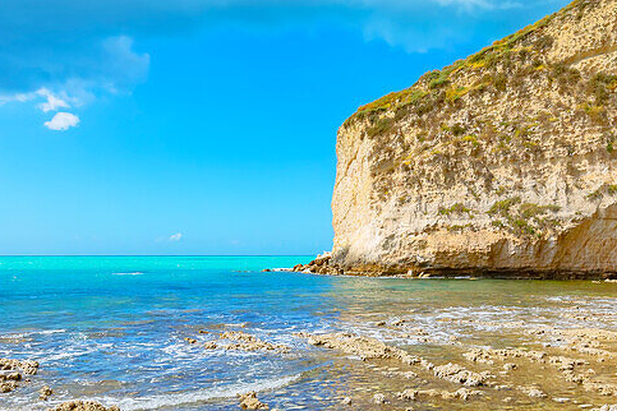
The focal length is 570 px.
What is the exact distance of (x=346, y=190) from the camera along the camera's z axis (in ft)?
179

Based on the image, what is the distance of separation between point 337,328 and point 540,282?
81.0 feet

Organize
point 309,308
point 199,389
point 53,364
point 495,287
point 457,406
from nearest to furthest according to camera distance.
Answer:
point 457,406 → point 199,389 → point 53,364 → point 309,308 → point 495,287

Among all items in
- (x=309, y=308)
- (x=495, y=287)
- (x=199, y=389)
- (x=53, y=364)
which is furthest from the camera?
(x=495, y=287)

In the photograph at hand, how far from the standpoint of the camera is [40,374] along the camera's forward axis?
1192 cm

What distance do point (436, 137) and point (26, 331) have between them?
33.9 m

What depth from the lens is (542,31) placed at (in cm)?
4109

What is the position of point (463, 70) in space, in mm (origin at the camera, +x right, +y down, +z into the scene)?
(13354, -11451, 46278)

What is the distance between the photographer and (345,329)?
16.4 metres

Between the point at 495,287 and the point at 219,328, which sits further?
the point at 495,287

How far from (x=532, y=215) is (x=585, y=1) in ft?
53.4

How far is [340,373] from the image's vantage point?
35.4 ft

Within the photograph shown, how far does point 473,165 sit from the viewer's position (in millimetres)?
42546

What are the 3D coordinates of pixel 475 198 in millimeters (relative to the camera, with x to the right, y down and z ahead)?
(12941, -591, 41780)

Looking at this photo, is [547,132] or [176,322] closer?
[176,322]

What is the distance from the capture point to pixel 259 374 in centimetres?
1111

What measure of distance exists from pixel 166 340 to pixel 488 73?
1407 inches

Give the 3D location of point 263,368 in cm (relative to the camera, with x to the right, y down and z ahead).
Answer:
(-75, 318, 1173)

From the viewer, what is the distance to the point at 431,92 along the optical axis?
154 ft

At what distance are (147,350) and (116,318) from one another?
8011 millimetres

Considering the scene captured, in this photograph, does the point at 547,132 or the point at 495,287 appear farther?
the point at 547,132

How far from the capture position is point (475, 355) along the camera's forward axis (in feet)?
37.1

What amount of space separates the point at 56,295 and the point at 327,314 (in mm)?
20581
